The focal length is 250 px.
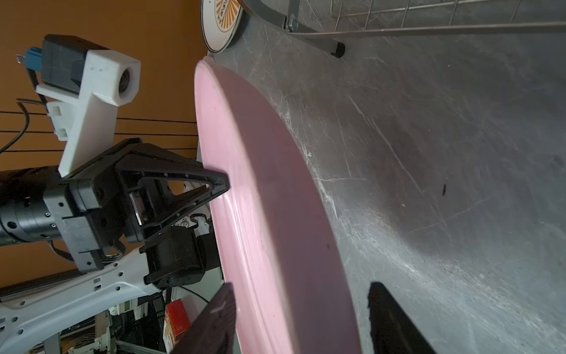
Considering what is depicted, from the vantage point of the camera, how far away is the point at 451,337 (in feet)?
0.696

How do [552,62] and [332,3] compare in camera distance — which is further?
[332,3]

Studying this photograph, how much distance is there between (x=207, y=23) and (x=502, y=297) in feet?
2.034

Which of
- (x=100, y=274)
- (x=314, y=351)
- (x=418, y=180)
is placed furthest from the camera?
(x=100, y=274)

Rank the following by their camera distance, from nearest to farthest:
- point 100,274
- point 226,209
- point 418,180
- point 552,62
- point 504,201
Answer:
point 552,62, point 504,201, point 418,180, point 226,209, point 100,274

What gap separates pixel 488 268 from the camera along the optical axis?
185mm

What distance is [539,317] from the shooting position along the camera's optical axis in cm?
16.5

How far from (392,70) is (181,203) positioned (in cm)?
22.9

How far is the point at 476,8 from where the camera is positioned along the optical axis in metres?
0.170

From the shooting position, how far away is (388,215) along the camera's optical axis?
0.811 ft

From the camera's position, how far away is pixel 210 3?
1.696ft

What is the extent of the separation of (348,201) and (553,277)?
0.555 ft

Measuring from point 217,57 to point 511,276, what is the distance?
570 mm

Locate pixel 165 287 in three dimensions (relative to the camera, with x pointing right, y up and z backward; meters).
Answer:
(-0.188, -0.165, -0.434)

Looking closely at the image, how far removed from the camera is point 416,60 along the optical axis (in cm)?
21.0

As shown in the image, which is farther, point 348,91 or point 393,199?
point 348,91

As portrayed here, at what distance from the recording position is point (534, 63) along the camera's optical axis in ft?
0.490

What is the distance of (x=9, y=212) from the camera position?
197mm

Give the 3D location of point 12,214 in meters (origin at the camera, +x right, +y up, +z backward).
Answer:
(-0.194, -0.024, -0.197)

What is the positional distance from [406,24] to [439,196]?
15.2 cm

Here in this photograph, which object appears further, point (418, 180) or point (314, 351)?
point (418, 180)

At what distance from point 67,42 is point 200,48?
20.14 inches

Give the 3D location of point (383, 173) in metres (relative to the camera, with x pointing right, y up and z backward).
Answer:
(0.104, 0.004, -0.247)
